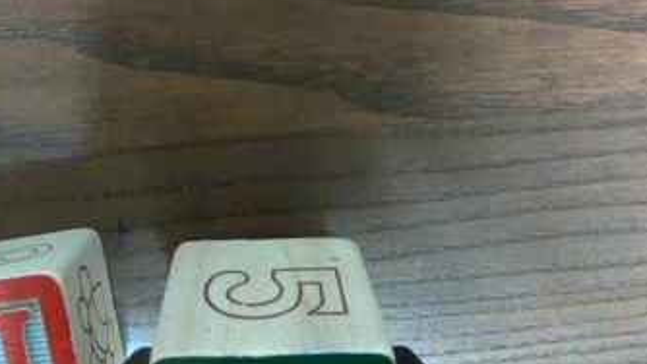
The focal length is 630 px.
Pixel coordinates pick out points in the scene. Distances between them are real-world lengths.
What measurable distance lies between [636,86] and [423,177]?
0.155 feet

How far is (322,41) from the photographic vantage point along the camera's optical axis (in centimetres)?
12.1

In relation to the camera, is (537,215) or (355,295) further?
(537,215)

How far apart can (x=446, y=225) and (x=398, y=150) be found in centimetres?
1.9

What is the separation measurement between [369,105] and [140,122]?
44mm

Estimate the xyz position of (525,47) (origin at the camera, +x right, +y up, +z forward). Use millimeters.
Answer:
(39, 27, 128)

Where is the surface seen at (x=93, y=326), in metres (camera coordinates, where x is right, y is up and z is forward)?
(-0.039, -0.024, 0.103)

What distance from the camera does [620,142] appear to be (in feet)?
0.439

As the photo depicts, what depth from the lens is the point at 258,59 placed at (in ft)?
0.391

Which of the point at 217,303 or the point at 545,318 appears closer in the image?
the point at 217,303

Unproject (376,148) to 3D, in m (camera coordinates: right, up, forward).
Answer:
(0.010, 0.007, 0.125)

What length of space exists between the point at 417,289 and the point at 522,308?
0.023 meters

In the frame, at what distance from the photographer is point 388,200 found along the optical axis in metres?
0.127

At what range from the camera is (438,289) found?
13.2cm

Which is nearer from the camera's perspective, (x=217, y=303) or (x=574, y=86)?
(x=217, y=303)

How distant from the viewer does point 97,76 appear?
0.114 meters

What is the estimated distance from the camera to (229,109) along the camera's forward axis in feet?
0.392

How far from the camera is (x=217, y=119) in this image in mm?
119

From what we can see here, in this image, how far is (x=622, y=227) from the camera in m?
0.137

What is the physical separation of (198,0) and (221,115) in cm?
2.2
